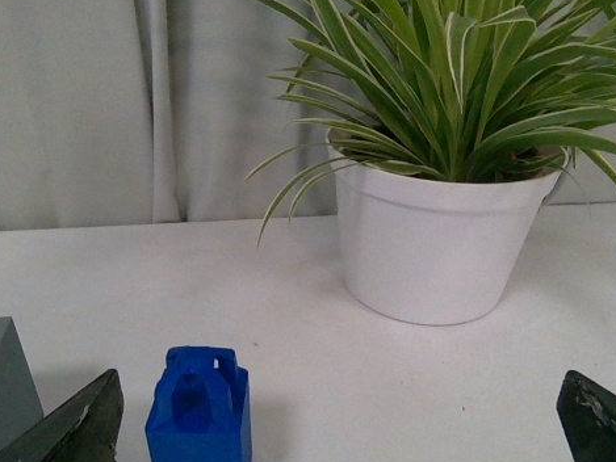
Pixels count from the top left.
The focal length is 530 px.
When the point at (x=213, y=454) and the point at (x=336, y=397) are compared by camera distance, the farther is the point at (x=336, y=397).
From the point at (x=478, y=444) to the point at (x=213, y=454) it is 171 millimetres.
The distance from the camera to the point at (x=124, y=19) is 463 millimetres.
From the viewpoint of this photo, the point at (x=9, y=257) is 512 millimetres away.
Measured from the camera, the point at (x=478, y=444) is 321 millimetres away.
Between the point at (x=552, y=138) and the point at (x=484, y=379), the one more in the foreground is the point at (x=552, y=138).
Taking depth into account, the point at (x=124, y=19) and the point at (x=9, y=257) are 259 millimetres apart.
